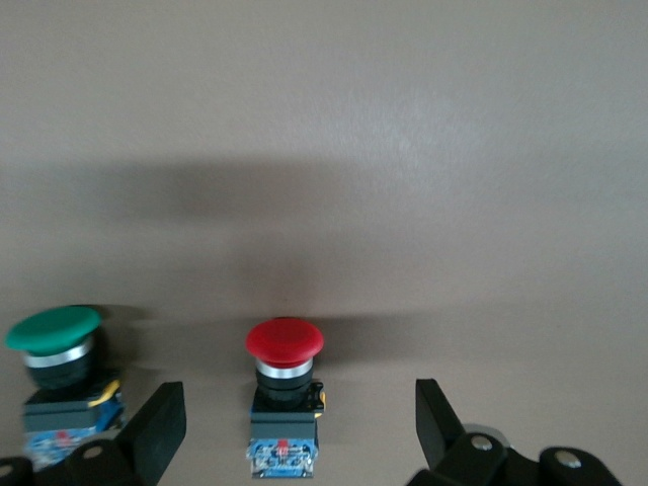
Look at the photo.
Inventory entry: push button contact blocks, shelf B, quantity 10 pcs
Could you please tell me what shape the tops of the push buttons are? The tops are round, like mushroom caps.
What's the horizontal offset of the red button @ <285, 395> from the tool tip in this view in centimetres? Positive means right. -0.9
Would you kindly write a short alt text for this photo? A green and a red push button rest on a plain pale surface, with black gripper fingers at the bottom edge.
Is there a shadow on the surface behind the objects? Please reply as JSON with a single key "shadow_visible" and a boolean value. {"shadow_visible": true}
gripper cam: up or down to line up with the red button @ <285, 395>? down
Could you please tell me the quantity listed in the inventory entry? 10 pcs
